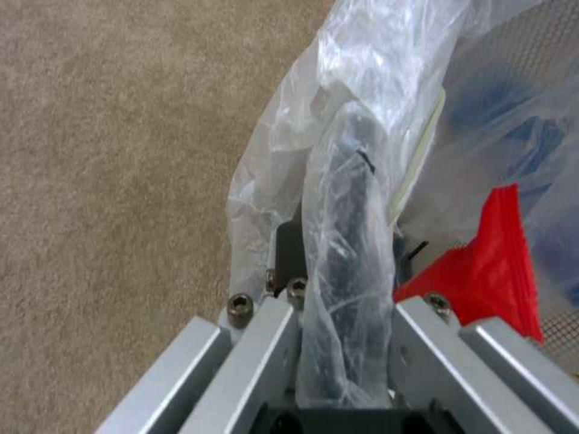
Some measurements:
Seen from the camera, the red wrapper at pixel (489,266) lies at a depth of 134 mm.
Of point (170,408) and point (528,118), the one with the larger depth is point (528,118).
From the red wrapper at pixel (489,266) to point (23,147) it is 421 mm.
